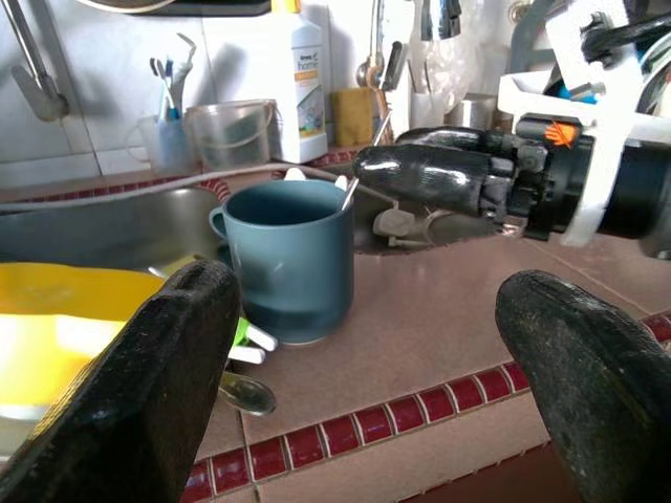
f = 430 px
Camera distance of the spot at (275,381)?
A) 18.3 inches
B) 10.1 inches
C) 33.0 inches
B)

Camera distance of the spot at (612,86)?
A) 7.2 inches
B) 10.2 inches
A)

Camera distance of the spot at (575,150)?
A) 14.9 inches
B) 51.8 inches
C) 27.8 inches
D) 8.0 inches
D)

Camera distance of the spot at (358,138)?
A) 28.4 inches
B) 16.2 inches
A)

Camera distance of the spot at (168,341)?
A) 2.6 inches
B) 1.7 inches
A)

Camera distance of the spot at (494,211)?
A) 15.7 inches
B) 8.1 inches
B)

